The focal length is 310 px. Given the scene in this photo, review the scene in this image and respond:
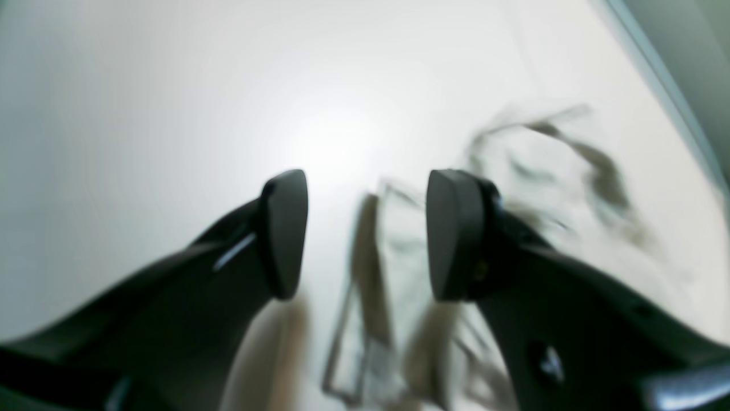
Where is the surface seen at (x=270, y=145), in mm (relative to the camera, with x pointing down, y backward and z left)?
(-35, -181, 54)

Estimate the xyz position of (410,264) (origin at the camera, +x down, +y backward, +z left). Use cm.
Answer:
(3.7, -19.5, -2.9)

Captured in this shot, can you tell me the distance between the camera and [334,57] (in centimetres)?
21.7

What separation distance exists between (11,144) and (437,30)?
286 mm

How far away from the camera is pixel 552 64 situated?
0.342 meters

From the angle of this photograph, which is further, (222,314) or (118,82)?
(118,82)

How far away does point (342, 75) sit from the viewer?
21.5 centimetres

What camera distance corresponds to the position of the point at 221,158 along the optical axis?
16.7cm

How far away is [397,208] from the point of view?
20.3 cm

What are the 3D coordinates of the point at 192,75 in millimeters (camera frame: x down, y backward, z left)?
(-72, -173, 95)

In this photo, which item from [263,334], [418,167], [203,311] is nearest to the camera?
[203,311]

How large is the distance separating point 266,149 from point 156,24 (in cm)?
9.0

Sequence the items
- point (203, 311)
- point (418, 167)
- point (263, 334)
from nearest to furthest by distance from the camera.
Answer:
point (203, 311), point (263, 334), point (418, 167)

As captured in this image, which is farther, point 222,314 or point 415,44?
point 415,44

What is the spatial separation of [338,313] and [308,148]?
9.8 cm

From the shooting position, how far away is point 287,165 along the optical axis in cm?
18.1

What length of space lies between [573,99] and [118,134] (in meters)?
0.407

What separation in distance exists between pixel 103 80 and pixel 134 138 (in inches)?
1.30

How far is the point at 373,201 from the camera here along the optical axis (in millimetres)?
199

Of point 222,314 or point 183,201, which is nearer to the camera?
point 222,314

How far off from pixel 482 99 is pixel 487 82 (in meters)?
0.024

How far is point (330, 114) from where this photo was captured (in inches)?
7.99

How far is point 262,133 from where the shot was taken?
18.0 cm
